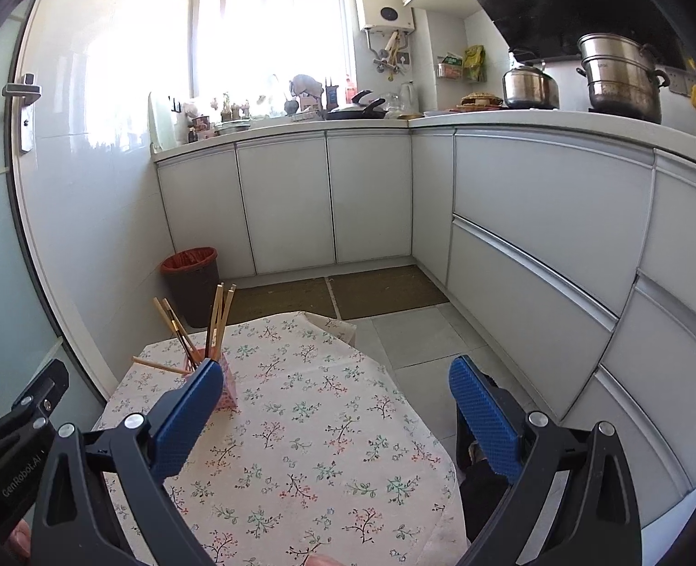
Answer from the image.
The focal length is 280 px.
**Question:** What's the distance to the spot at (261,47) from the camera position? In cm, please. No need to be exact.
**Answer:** 130 cm, roughly.

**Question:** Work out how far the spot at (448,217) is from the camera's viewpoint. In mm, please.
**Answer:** Approximately 1019 mm.

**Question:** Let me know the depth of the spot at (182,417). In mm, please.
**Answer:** 72 mm.

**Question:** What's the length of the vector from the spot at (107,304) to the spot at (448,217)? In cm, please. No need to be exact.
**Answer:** Approximately 123 cm.

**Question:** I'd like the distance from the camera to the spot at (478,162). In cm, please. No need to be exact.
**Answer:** Estimated at 75 cm.

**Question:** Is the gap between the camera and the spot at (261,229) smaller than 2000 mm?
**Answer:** Yes

